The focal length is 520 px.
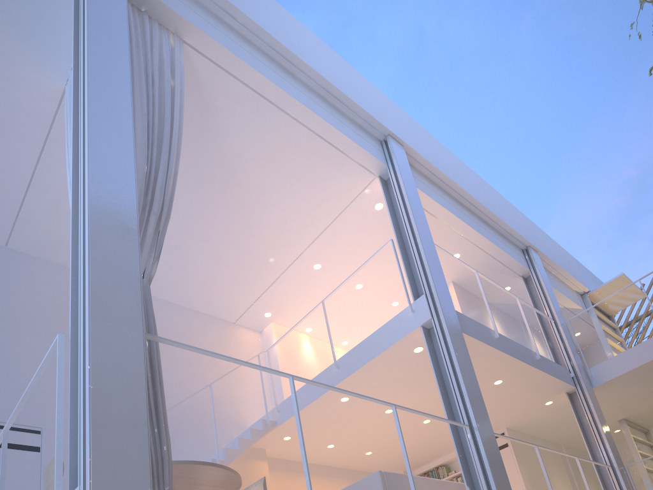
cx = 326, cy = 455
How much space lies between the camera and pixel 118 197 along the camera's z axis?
5.32 feet

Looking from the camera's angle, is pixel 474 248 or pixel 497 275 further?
pixel 497 275

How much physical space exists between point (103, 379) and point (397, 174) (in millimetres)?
2668

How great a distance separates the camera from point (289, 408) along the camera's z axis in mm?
3795

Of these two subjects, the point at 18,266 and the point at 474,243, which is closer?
the point at 18,266

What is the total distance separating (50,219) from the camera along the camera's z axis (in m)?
3.28

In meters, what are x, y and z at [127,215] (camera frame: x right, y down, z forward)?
(-0.61, -0.74, 1.62)

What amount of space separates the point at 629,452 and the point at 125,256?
5556 millimetres

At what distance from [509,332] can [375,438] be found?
177 centimetres

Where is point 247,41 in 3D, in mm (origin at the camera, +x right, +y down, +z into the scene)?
(-414, -2159, 2736)

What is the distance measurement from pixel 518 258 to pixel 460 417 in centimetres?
242

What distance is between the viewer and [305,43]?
9.82ft

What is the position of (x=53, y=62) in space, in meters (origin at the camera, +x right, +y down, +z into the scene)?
(-1.29, -1.87, 2.49)

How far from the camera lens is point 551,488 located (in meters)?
3.02

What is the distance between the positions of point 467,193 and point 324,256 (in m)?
1.17

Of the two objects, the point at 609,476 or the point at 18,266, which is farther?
the point at 609,476

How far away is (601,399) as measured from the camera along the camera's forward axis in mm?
4446

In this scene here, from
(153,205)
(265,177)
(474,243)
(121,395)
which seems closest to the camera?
(121,395)

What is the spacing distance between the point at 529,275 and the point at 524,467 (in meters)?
1.69

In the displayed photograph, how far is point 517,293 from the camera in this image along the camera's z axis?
4.84m

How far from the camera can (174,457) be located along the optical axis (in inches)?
143

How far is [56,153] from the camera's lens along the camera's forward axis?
2.90 metres

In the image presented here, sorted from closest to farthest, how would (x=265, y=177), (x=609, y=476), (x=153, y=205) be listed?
(x=153, y=205) < (x=265, y=177) < (x=609, y=476)
